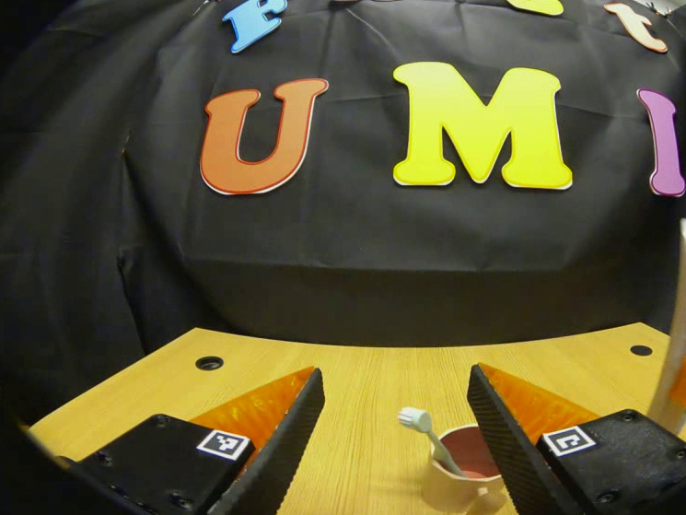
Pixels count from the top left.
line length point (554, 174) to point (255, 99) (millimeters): 654
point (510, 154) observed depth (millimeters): 439
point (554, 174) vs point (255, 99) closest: point (554, 174)
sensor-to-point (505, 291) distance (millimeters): 463
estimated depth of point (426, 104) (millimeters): 469
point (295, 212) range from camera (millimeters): 544
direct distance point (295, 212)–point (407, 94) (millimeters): 339
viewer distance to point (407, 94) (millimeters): 482
